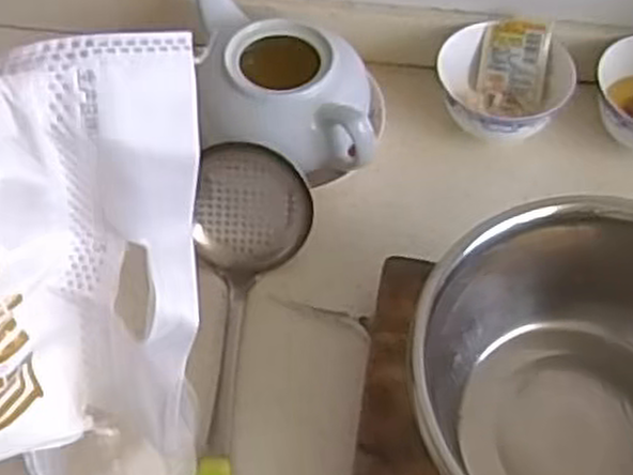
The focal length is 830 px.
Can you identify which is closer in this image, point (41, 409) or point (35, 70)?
point (35, 70)

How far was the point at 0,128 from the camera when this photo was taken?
328mm

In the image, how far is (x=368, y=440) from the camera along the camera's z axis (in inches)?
20.92

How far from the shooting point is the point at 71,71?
0.332 metres

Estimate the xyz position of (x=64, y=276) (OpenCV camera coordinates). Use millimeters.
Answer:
(-121, 19, 405)

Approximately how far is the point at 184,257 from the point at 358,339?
0.245 metres

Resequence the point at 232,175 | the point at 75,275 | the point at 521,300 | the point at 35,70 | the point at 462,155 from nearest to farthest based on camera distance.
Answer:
the point at 35,70 < the point at 75,275 < the point at 521,300 < the point at 232,175 < the point at 462,155

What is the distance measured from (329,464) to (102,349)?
7.85 inches

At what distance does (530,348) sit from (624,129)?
220 millimetres

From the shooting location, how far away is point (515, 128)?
0.667 meters

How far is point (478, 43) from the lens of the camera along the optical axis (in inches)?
28.25

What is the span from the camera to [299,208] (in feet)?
2.041

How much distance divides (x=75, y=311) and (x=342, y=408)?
0.227 metres

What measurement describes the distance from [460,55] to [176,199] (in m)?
0.412

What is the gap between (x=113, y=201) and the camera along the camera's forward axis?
0.378 meters

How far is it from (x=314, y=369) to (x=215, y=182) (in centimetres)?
15.8

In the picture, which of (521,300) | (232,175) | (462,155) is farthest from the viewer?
(462,155)

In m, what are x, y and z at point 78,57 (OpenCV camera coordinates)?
(-0.094, -0.071, 0.331)

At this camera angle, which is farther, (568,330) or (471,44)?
(471,44)

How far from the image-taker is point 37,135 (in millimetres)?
339

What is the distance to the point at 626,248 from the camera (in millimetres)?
517

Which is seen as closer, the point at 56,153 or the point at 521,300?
the point at 56,153

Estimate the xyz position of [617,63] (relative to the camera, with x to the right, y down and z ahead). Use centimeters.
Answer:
(26.0, -15.0, 70.8)
